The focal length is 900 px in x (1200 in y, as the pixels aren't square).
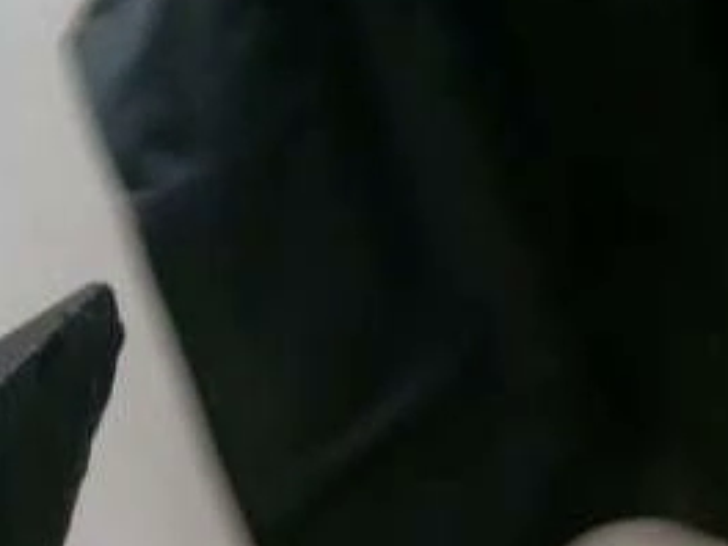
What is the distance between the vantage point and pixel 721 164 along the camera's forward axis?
367 millimetres

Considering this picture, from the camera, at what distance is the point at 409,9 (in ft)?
1.362

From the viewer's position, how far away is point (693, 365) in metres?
0.417

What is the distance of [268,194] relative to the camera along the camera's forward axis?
429 mm

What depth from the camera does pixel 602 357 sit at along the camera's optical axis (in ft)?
1.468

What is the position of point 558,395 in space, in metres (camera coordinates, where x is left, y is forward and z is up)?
(-0.102, 0.465, -0.048)

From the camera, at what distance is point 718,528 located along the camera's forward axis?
0.453 m

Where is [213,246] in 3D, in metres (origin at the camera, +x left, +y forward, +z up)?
(0.070, 0.428, 0.009)

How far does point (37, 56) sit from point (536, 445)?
0.329 meters

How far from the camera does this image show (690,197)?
1.253 feet

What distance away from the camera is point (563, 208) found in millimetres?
423

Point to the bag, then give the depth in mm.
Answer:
(472,180), 432 mm

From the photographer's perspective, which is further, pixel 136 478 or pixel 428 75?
pixel 136 478

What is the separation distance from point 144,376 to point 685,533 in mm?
339

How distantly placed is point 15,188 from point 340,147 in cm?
24.7

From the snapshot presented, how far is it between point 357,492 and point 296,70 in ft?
0.549

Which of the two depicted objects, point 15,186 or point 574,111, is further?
point 15,186

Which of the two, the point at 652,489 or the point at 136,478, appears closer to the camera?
the point at 652,489
